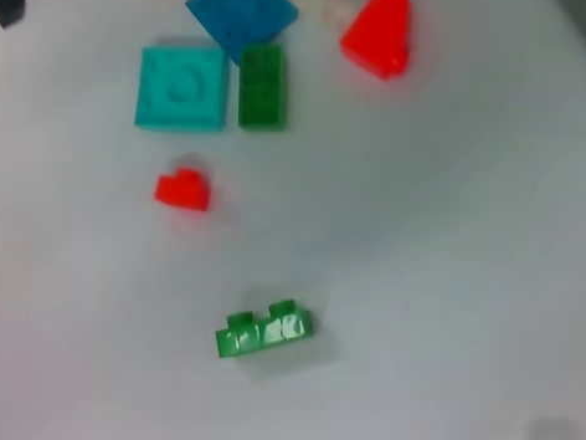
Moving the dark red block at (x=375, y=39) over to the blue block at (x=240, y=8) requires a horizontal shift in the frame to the left.
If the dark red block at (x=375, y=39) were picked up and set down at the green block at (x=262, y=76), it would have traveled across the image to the left.
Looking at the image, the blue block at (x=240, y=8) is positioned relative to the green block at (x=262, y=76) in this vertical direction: up.
